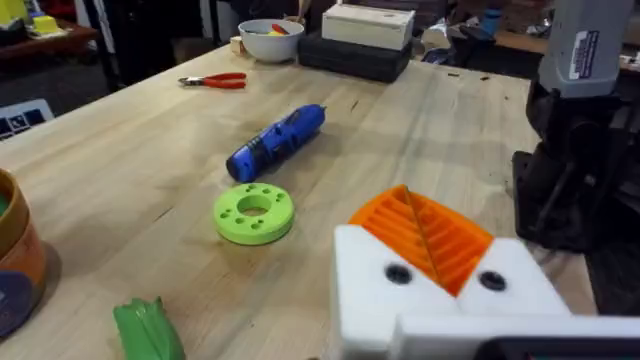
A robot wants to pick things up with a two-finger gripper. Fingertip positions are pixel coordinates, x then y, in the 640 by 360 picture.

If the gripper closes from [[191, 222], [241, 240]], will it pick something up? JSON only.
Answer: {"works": false, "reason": "finger_hits_object"}

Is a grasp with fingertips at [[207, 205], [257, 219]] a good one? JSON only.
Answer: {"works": true}

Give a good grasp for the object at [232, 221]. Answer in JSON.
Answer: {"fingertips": [[254, 212], [254, 261]]}

